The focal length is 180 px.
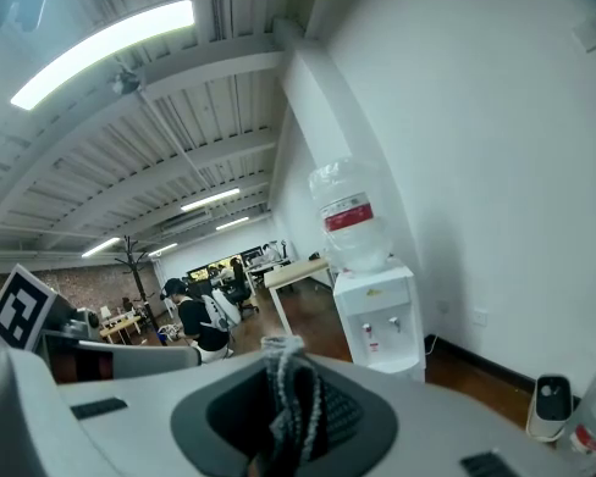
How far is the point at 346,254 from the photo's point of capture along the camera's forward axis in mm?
703

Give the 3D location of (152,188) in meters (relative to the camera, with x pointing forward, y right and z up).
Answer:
(2.356, -2.227, 0.810)

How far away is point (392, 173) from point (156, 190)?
372.1 centimetres

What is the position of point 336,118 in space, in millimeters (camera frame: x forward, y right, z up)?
(1050, 241, 755)

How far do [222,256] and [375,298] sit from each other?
406.2cm

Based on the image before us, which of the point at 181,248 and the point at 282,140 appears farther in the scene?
the point at 181,248

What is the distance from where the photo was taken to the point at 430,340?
1.062 meters

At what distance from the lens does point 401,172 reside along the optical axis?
1.033 metres

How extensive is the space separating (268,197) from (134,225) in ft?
10.397

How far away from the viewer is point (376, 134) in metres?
1.100

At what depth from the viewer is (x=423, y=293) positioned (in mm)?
1123

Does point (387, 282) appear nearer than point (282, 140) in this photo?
Yes

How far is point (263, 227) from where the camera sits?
4285 mm

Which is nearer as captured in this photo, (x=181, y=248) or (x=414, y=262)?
(x=414, y=262)

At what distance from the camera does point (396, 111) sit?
884 mm

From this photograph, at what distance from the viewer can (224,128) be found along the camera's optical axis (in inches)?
93.91

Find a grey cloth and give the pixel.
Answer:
[291,397]

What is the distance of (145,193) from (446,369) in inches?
178.88
